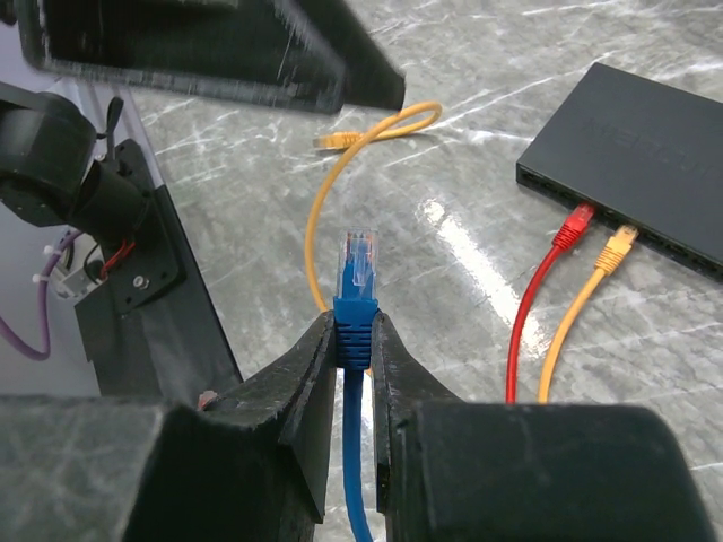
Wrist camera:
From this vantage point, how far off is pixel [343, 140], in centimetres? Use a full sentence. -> Pixel [343, 140] appears at a camera distance of 38.8 cm.
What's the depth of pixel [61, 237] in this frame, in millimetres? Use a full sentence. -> Pixel [61, 237] sits 472 mm from the camera.
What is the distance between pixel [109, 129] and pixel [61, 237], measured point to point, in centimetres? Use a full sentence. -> Measured in 3D, the distance from pixel [109, 129] to pixel [61, 237] is 12.9 cm.
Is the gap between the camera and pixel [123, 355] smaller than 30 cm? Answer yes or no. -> no
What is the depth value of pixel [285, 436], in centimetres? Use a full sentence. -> In this image, the depth of pixel [285, 436] is roughly 6.5 cm.
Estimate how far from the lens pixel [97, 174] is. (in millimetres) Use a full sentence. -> The distance from the camera to pixel [97, 174] is 382 mm.
